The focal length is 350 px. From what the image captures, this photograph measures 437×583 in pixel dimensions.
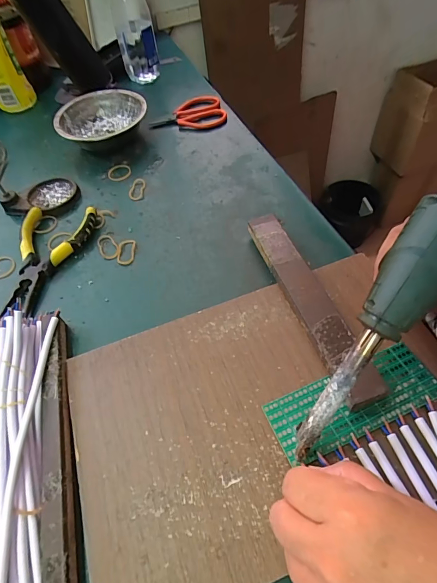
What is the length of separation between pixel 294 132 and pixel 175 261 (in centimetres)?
71.2

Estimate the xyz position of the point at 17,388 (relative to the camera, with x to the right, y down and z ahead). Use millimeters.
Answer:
(-160, 77, 281)

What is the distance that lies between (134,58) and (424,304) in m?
0.59

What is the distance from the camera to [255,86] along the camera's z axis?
799 mm

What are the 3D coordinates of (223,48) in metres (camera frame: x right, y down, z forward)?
(0.010, -0.478, 0.696)

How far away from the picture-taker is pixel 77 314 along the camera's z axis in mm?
350

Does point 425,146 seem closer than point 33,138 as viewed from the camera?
No

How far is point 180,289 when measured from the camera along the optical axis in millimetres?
361

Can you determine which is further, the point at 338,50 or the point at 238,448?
the point at 338,50

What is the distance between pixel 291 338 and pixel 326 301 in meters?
0.04

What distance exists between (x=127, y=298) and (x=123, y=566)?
0.714 ft

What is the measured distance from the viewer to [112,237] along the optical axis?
0.41 metres

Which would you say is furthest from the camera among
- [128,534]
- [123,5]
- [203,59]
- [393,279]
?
[203,59]

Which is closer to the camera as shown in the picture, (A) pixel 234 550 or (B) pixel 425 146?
(A) pixel 234 550

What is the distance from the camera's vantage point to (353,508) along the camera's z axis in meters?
0.17

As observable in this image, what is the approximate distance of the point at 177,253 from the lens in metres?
0.39

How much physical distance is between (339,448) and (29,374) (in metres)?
0.25

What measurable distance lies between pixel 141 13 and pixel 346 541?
25.94 inches

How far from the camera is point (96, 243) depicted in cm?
40.4

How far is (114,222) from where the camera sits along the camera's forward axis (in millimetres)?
421

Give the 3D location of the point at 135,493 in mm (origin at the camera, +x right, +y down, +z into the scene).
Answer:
(-58, 142, 247)

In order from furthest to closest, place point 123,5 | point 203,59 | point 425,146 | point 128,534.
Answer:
1. point 425,146
2. point 203,59
3. point 123,5
4. point 128,534

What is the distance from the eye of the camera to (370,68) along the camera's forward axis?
0.86 meters
